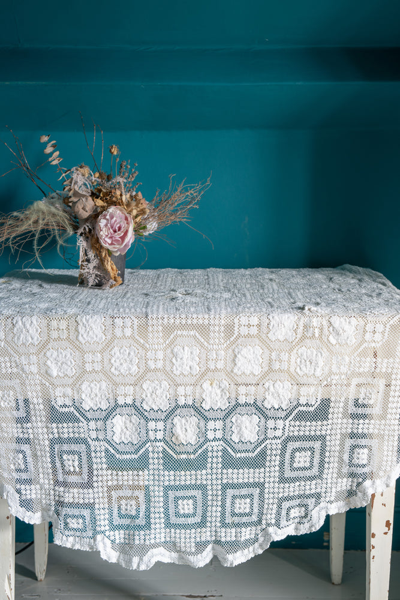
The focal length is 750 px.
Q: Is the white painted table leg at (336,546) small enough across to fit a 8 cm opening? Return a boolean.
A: True
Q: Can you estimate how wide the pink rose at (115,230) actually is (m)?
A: 0.112 m.
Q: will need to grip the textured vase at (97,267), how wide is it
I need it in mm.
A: 111 mm.
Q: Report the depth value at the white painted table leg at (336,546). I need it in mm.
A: 2051 mm.
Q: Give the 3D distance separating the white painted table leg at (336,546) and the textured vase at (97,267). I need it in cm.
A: 100.4 cm.
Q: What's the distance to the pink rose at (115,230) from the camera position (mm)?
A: 1742 mm.
